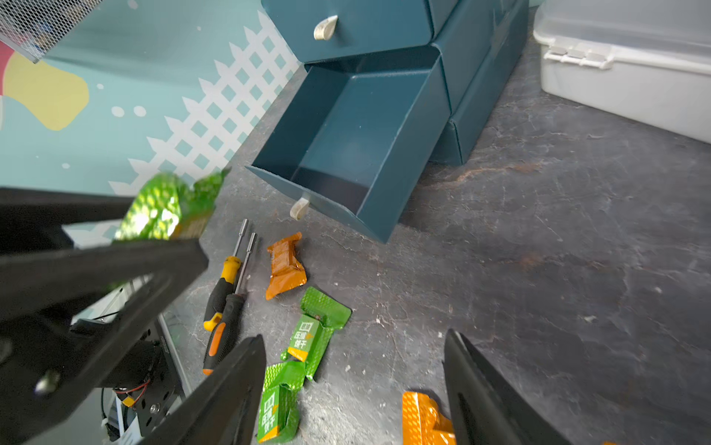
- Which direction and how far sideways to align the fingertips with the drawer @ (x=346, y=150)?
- left: 0.7cm
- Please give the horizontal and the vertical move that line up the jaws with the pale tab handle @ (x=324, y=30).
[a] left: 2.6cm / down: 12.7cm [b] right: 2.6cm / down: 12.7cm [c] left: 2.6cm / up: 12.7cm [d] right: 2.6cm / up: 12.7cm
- c
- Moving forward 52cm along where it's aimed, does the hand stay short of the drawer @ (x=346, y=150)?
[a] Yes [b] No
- b
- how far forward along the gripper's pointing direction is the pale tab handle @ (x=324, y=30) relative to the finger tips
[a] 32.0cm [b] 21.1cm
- b
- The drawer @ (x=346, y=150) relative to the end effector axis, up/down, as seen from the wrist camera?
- up: 1.6cm
